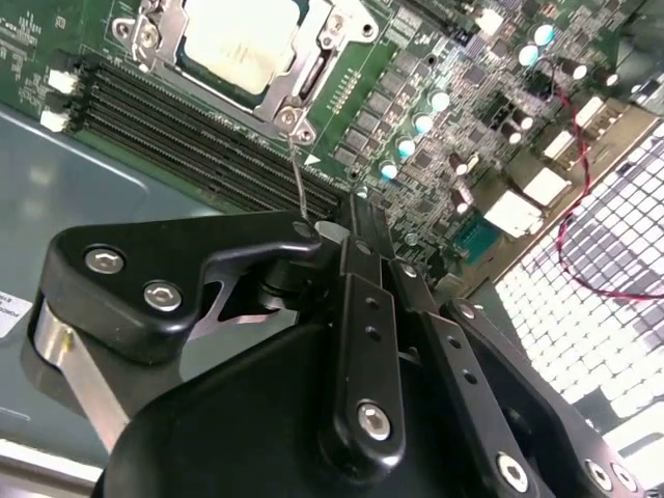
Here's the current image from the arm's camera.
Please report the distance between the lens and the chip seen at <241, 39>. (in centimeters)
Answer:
Depth: 17.7 cm.
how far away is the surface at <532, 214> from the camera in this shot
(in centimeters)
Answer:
Approximately 19.5 cm.
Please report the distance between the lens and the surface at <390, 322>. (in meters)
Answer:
The camera is 0.089 m from the surface at <390, 322>.
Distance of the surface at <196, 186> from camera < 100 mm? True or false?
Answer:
False.
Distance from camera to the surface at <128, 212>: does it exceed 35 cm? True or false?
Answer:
False.
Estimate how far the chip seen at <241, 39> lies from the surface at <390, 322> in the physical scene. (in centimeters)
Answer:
14.7 cm
